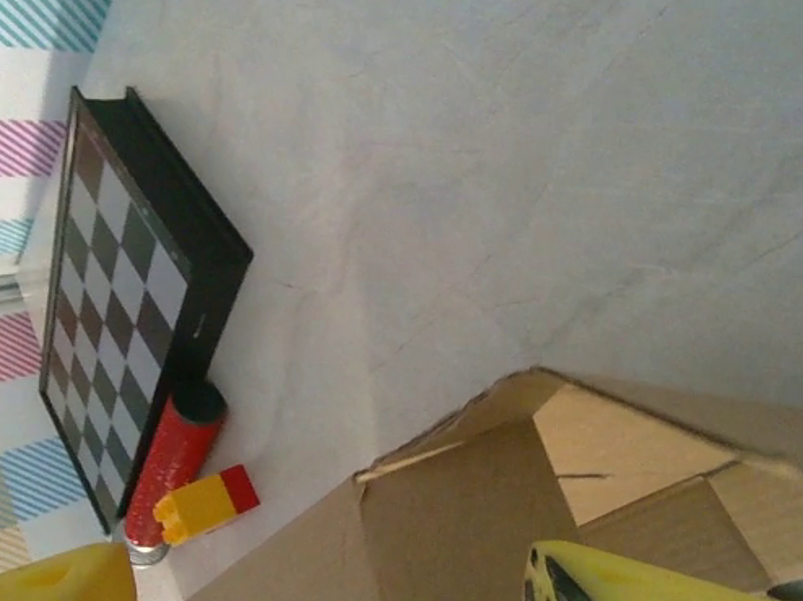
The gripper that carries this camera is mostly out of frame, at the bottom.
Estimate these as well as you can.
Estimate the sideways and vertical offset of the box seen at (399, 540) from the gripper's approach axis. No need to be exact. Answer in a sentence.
Aligning the claw with the box seen at (399, 540) in the gripper's frame takes 15 mm to the right and 24 mm down.
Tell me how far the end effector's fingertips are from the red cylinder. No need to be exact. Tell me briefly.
Approximately 353 mm.
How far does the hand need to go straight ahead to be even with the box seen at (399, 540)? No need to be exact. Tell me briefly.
32 mm from the fingertips.
